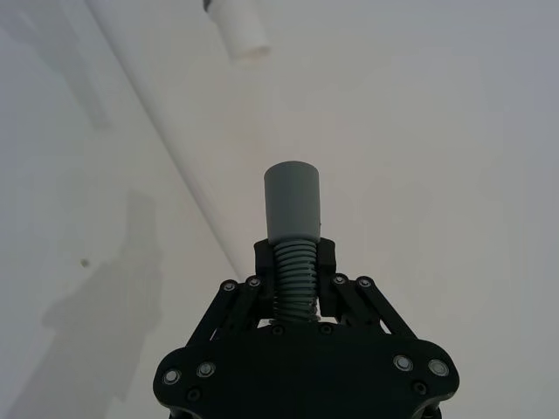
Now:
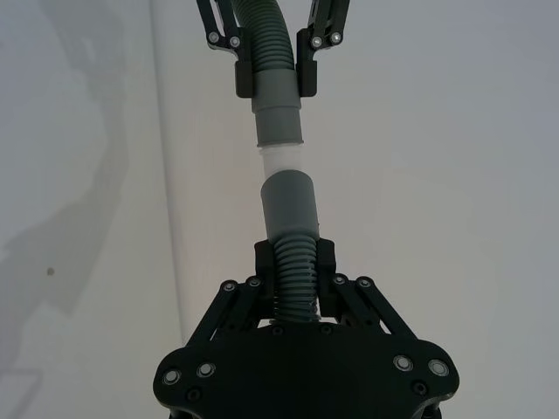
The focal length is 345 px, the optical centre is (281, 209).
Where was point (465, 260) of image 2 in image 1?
[501, 91]
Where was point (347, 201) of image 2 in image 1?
[348, 80]
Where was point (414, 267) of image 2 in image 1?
[447, 122]
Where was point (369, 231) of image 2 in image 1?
[384, 104]
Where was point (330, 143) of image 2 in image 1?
[306, 24]
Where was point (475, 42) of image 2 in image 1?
out of view
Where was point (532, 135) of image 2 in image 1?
out of view
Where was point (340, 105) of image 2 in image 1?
out of view
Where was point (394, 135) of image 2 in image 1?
out of view
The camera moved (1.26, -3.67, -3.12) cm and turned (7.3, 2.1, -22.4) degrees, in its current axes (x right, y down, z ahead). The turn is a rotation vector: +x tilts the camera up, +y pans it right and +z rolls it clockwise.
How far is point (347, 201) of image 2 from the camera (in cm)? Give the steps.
In image 1: (348, 80)
Lens distortion: small
Corrected for the turn = (348, 80) rotated by (-7.3, -2.1, 22.4) degrees = (367, 159)
Parallax in y = 159 − 201 = -42 px
Pixels from centre = 159 − 209 = -50 px
Depth = (focal length × move down − pixels from centre × move ahead) ÷ parallax = (345 × (-3.67) − (-50) × (-3.12)) ÷ (-42) = (-1266.15 − 156) ÷ (-42) = -1422.15 ÷ (-42) = 33.9 cm
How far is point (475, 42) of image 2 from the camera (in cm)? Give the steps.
In image 1: out of view, so can't triangulate
Depth by eye ≈ 32.6 cm
